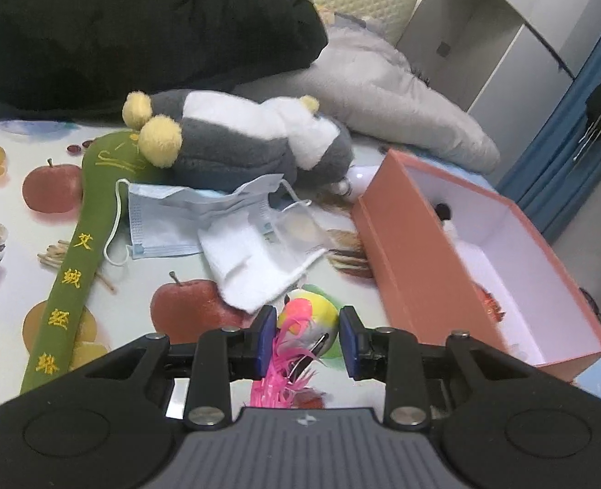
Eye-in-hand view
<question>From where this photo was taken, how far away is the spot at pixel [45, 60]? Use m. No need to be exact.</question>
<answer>0.33 m</answer>
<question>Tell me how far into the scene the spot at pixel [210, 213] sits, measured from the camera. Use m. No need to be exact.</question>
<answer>0.35 m</answer>
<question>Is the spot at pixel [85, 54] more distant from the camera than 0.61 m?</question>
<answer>no</answer>
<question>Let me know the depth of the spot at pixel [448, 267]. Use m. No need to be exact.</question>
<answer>0.32 m</answer>
